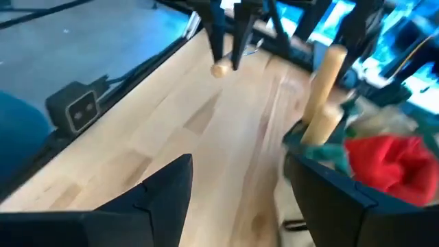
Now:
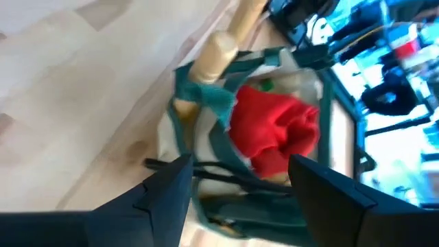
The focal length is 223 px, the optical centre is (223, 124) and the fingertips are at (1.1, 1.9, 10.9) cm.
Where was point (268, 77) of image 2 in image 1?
[348, 126]
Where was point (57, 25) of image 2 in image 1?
[175, 140]
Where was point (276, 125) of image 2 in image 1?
[388, 163]
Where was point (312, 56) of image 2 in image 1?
[386, 96]
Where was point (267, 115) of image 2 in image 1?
[376, 156]
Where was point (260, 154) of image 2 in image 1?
[389, 192]
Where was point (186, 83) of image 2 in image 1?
[307, 147]
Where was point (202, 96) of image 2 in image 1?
[323, 154]
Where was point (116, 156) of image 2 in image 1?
[244, 234]
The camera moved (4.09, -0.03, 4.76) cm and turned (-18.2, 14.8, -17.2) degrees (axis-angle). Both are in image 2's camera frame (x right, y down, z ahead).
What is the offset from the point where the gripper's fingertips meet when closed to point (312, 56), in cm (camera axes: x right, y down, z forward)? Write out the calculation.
Match in image 1: (386, 96)
Lens distortion: small, but the shift is too small to rely on once the turn is undone
Estimated depth ≈ 23.7 cm
Right of the camera = (x − centre x) × depth ÷ focal length = (312 − 223) × 23.7 ÷ 223 = 9.5 cm
Down from the camera = (y − centre y) × depth ÷ focal length = (56 − 124) × 23.7 ÷ 223 = -7.2 cm
From the fingertips = (right, down, depth) − fingertips = (9.5, -7.2, 23.7) − (1.1, 1.9, 10.9) = (8.4, -9.1, 12.8) cm
If I closed now, would that point be between the fingertips? no
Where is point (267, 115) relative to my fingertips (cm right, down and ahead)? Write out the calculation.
Match in image 1: (376, 156)
Lens distortion: small
Corrected for the turn = (376, 156) rotated by (18.2, -14.8, 17.2) degrees = (297, 116)
Parallax in x = 297 − 267 = 30 px
Pixels from centre = 297 − 223 = 74 px
Depth = (focal length × move right − pixels from centre × move ahead) ÷ parallax = (223 × 4.09 − 74 × 4.76) ÷ 30 = (912.07 − 352.24) ÷ 30 = 559.83 ÷ 30 = 18.7 cm
Right of the camera = (x − centre x) × depth ÷ focal length = (267 − 223) × 18.7 ÷ 223 = 3.7 cm
Down from the camera = (y − centre y) × depth ÷ focal length = (115 − 124) × 18.7 ÷ 223 = -0.8 cm
From the fingertips = (right, down, depth) − fingertips = (3.7, -0.8, 18.7) − (1.1, 1.9, 10.9) = (2.6, -2.7, 7.8) cm
If I closed now, would that point be between the fingertips? no
